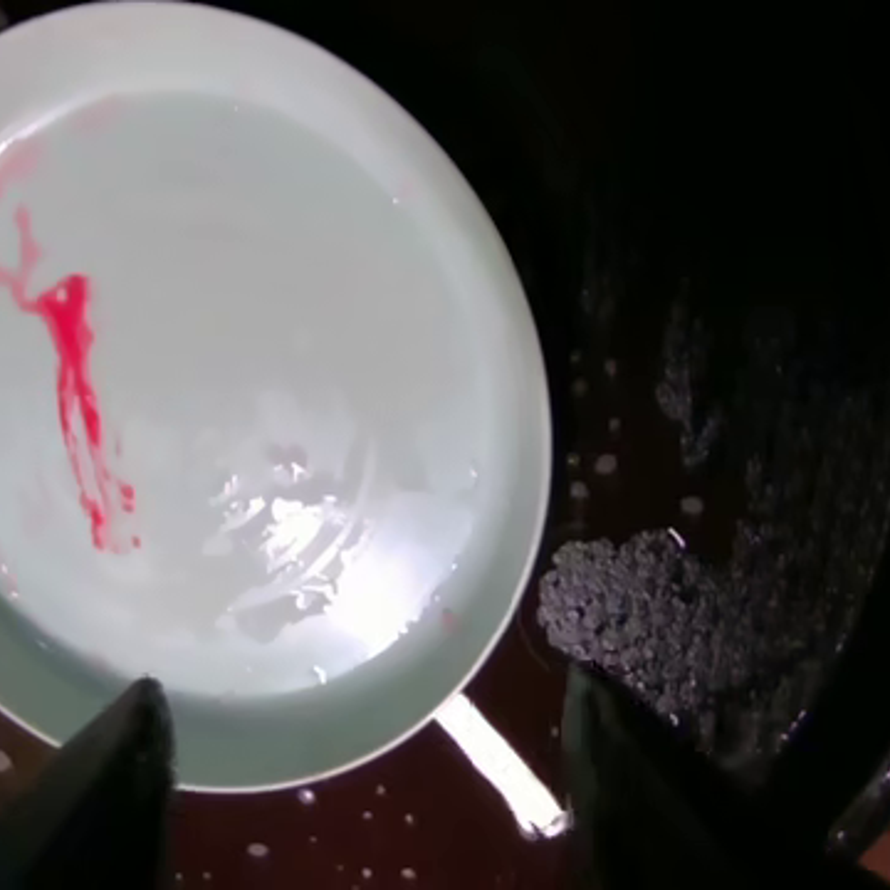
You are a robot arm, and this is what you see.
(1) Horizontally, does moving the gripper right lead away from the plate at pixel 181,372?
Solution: Yep
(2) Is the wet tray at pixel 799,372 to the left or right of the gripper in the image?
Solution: right
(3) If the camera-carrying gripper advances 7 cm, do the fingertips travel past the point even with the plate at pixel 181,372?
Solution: Nope
